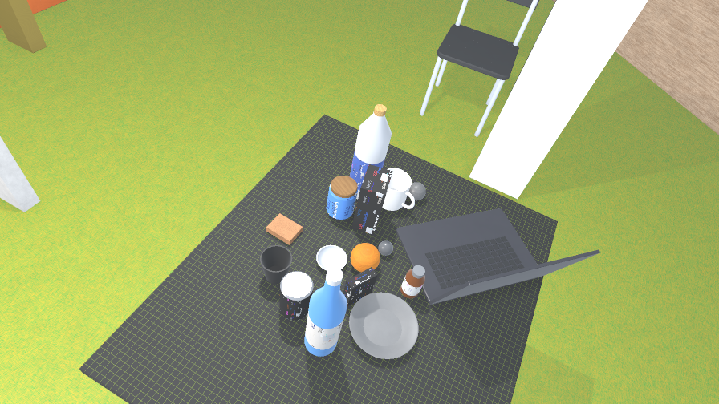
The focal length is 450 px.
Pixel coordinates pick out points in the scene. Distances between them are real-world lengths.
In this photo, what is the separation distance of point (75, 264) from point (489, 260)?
1713 mm

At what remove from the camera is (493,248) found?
1270 millimetres

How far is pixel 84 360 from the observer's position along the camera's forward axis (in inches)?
65.72

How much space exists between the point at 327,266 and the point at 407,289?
0.699 feet

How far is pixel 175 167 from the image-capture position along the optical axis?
7.642 ft

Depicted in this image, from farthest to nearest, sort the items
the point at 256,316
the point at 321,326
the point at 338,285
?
the point at 256,316, the point at 321,326, the point at 338,285

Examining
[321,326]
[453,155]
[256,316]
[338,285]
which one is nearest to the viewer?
[338,285]

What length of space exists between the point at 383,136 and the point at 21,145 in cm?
210.8

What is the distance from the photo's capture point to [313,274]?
1.143 metres

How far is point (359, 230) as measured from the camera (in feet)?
4.111

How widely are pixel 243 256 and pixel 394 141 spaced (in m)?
1.730

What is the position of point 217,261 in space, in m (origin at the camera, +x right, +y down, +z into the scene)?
(-0.359, 0.151, 1.124)

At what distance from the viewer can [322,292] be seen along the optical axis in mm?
851

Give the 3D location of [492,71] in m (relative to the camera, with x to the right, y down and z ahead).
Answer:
(0.753, -0.740, 2.527)

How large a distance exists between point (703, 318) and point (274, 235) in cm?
225.0

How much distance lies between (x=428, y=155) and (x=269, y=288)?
1.778m

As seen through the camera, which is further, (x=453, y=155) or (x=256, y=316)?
(x=453, y=155)

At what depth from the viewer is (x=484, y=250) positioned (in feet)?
4.132

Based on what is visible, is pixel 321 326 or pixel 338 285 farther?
pixel 321 326

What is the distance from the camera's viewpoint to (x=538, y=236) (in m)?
1.342

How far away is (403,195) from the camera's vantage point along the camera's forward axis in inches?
50.29

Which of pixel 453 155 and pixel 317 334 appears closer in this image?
pixel 317 334

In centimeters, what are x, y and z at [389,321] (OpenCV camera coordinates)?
(7.3, 29.1, 108.8)
